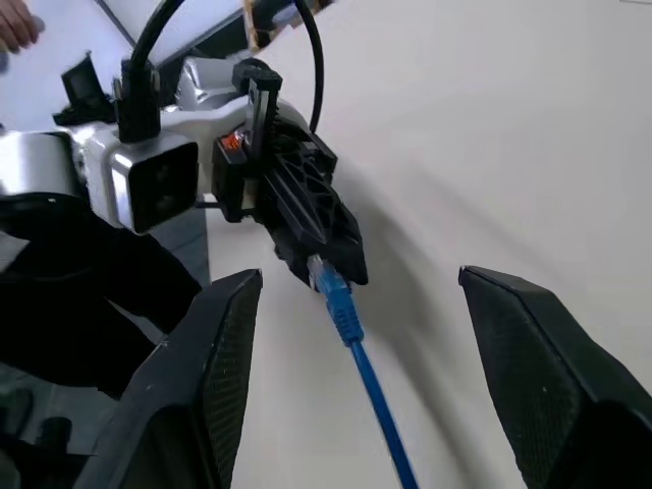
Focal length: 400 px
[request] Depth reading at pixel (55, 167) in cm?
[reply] 23.3 cm.
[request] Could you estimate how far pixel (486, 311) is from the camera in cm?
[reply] 8.8 cm.
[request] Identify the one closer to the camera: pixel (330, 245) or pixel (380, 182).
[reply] Pixel (330, 245).
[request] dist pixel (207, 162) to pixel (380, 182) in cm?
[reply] 12.7 cm.
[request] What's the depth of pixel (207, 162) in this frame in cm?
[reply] 20.5 cm.
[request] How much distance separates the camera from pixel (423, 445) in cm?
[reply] 16.6 cm.
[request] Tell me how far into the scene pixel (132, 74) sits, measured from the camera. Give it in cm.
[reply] 16.1 cm.
